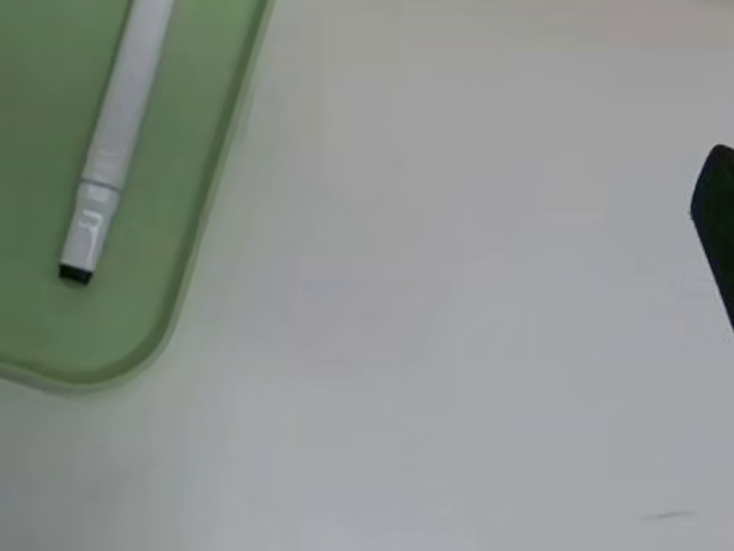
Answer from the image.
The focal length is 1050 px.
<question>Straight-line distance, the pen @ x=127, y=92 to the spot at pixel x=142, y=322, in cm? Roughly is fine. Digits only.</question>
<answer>9</answer>
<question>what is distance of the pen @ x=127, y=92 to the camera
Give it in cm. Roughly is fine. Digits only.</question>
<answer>38</answer>
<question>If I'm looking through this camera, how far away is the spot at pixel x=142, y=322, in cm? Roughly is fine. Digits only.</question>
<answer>39</answer>
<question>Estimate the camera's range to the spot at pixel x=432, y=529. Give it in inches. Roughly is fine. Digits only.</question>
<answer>16</answer>
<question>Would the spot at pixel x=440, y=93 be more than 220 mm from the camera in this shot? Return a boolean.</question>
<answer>true</answer>
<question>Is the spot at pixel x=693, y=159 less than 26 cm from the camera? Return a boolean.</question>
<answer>false</answer>
